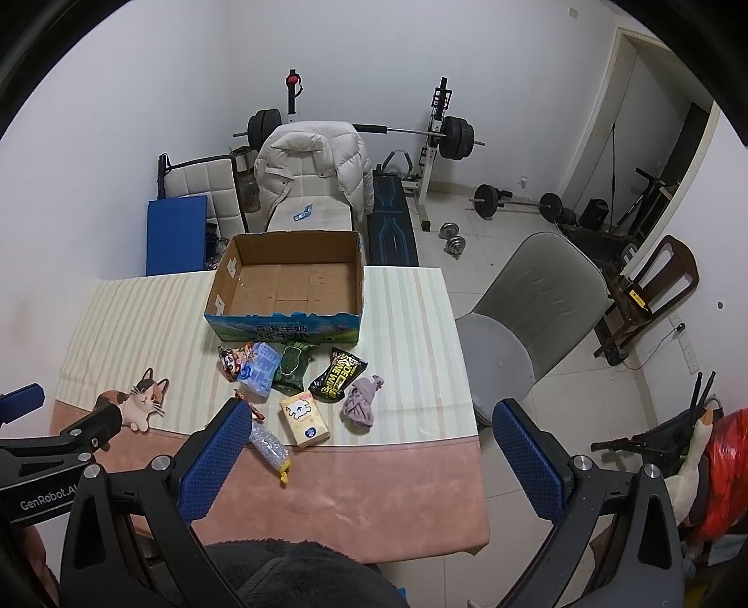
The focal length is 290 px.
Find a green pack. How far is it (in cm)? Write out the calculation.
Location: (292, 367)
Edges: (286, 390), (300, 342)
Span in the image = √((300 − 286)² + (390 − 342)²) = 50 px
True span ≈ 10.0 cm
Depth = focal length × true span / span in the image = 290 × 10.0 / 50 = 58.0 cm
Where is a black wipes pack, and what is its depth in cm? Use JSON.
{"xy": [338, 374], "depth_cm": 56.4}
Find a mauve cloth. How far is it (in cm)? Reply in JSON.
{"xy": [360, 404], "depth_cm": 51.4}
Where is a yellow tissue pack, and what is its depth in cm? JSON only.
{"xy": [304, 418], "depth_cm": 48.9}
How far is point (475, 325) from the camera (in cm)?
103.3
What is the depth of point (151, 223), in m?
0.914
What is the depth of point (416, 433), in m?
0.531
